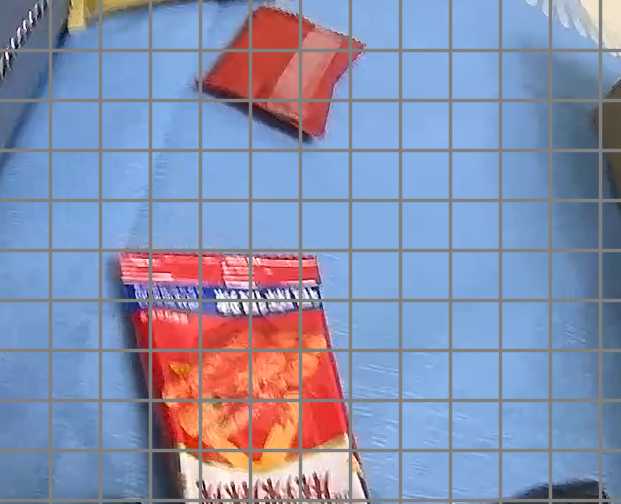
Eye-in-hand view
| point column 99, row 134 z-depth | 23.9 cm |
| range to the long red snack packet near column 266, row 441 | 16.9 cm |
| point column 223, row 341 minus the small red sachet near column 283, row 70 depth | -9.1 cm |
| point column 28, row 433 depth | 16.2 cm |
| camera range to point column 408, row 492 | 18.7 cm |
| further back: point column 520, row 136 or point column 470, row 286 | point column 520, row 136 |
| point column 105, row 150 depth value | 23.4 cm |
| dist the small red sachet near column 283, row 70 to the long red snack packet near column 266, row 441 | 16.9 cm |
